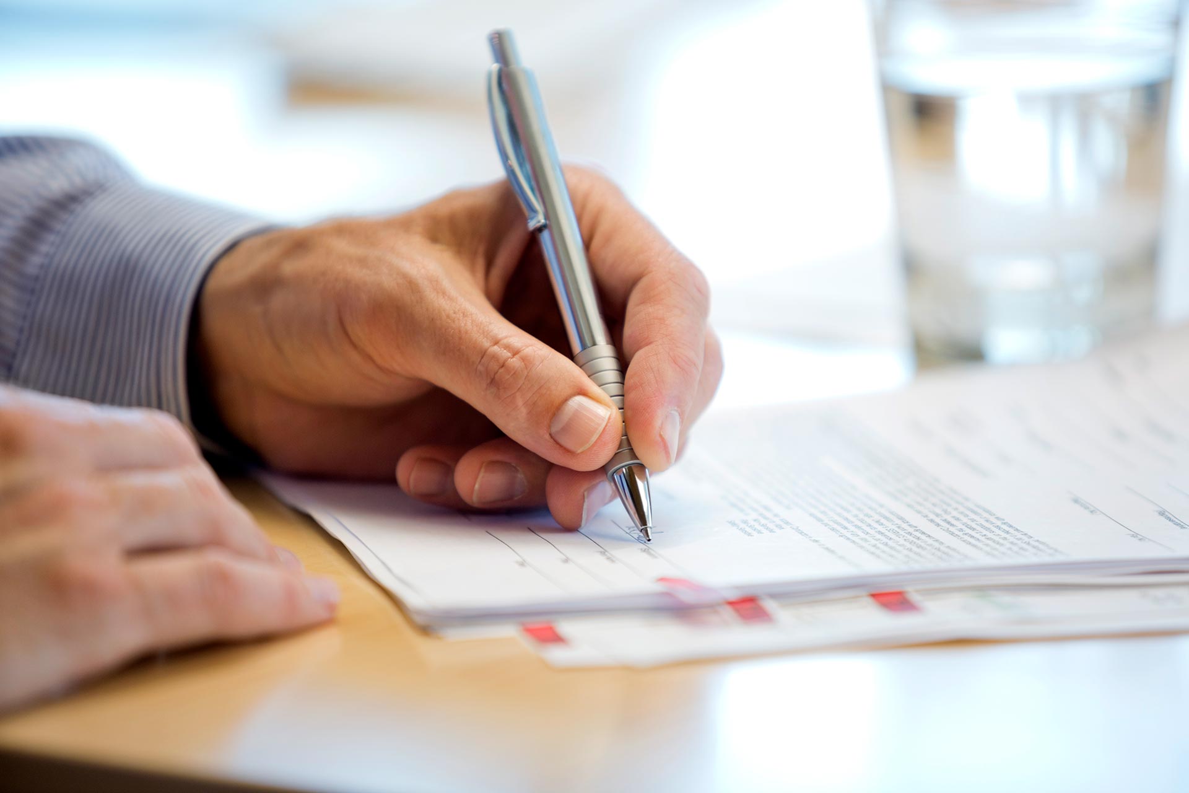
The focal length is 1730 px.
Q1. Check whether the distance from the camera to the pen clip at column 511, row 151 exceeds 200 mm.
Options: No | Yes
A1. Yes

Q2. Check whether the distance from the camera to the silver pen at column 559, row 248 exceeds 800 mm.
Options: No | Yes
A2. No

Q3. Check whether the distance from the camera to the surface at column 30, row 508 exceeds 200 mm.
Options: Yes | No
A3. Yes

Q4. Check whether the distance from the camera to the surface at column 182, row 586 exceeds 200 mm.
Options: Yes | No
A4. Yes

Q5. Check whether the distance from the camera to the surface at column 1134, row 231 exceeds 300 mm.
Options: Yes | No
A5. Yes

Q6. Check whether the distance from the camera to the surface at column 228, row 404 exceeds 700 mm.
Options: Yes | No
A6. No

